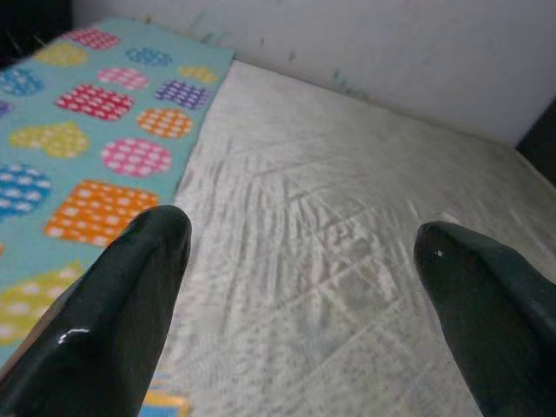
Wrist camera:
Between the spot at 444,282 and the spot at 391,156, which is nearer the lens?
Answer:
The spot at 444,282
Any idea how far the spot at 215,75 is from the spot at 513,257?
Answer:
1.13 m
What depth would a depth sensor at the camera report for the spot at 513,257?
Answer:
0.07 m
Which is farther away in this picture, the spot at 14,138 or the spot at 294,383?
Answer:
The spot at 14,138
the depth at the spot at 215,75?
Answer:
1.09 m
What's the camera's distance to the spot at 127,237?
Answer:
0.08 m
